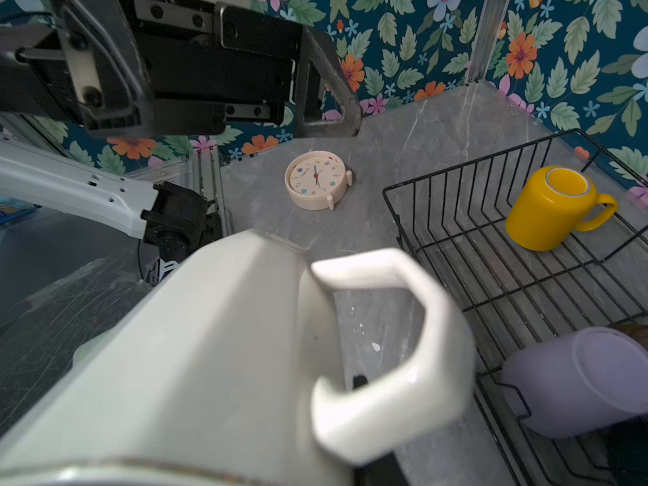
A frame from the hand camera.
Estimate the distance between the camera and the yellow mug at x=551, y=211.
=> ~0.343 m
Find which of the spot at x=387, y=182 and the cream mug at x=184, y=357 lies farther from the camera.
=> the spot at x=387, y=182
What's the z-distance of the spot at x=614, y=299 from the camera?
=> ~0.368 m
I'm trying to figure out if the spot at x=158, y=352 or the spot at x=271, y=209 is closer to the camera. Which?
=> the spot at x=158, y=352
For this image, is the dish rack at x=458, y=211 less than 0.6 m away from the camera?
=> yes
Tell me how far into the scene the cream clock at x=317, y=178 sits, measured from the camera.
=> ~0.550 m
